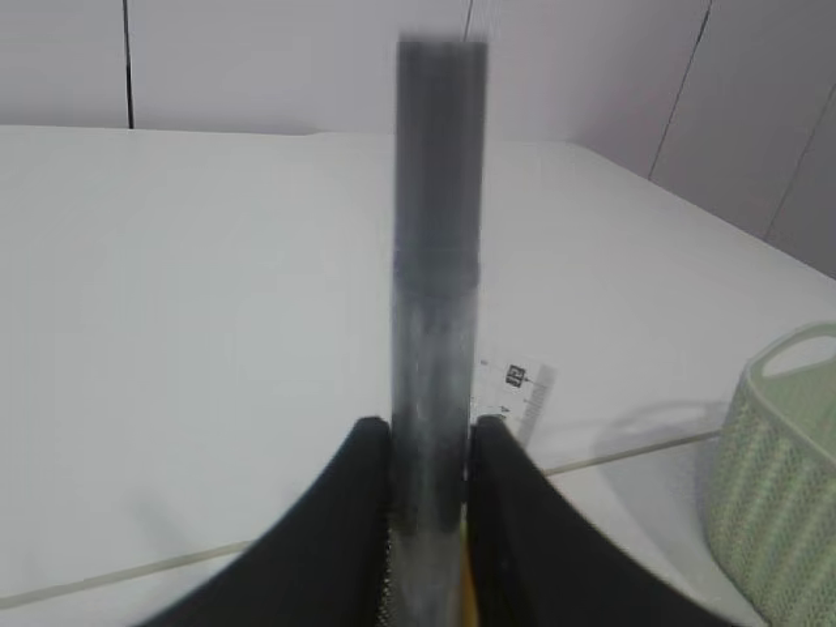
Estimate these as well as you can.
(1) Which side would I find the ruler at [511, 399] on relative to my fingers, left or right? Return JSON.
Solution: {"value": "right"}
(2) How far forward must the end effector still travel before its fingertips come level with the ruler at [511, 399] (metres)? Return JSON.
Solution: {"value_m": 0.044}
